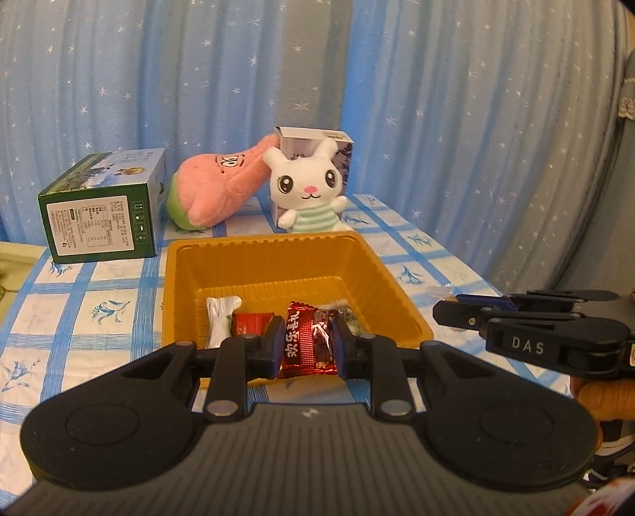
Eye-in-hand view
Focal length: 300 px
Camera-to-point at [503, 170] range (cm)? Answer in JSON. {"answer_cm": 83.6}
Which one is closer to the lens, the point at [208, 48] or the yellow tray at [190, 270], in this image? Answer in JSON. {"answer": "yellow tray at [190, 270]"}
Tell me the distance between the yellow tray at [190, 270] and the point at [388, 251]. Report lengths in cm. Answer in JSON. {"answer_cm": 36.0}
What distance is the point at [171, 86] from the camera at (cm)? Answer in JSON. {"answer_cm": 61.8}
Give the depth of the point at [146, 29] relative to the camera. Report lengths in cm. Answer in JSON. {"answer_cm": 51.7}
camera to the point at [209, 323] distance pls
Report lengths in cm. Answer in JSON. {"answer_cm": 34.3}
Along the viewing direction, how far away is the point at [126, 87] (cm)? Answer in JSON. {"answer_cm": 56.9}
